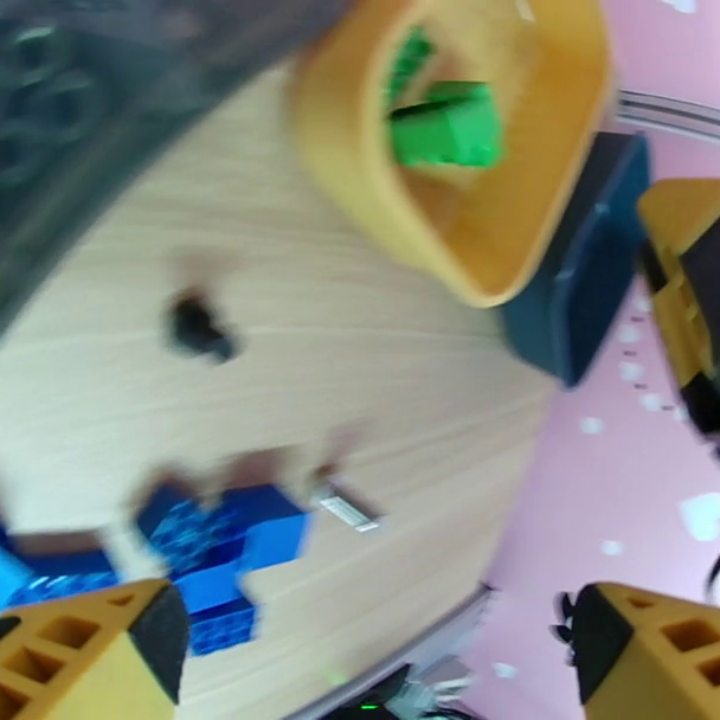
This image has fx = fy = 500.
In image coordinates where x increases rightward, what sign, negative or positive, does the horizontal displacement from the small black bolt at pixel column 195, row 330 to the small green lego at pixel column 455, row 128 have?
positive

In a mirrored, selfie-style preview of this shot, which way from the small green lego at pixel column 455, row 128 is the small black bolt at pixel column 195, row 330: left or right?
right

